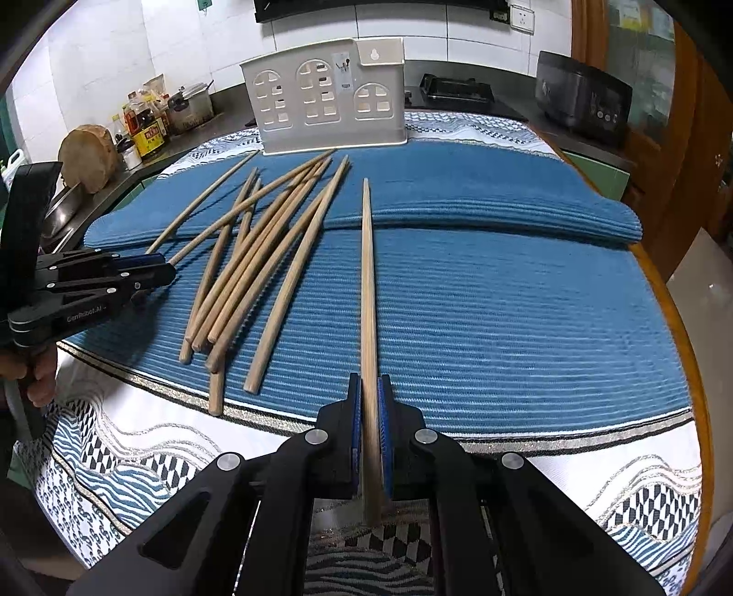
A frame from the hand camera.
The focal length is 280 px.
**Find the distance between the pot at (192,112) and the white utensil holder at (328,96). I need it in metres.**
0.972

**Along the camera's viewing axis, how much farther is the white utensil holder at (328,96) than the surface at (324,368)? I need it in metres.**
0.109

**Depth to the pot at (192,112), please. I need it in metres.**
0.742

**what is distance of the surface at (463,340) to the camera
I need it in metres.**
0.142

